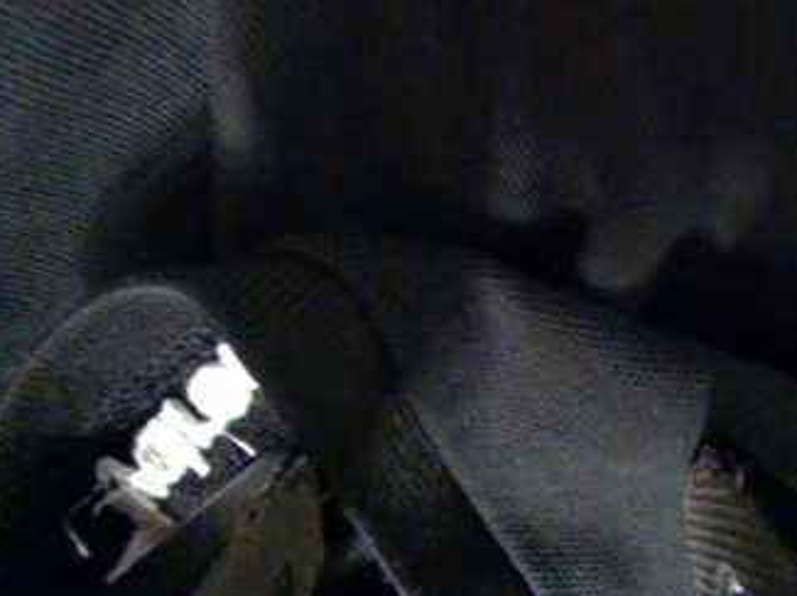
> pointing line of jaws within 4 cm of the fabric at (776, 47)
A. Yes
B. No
B
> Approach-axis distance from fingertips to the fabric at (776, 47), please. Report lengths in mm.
18 mm
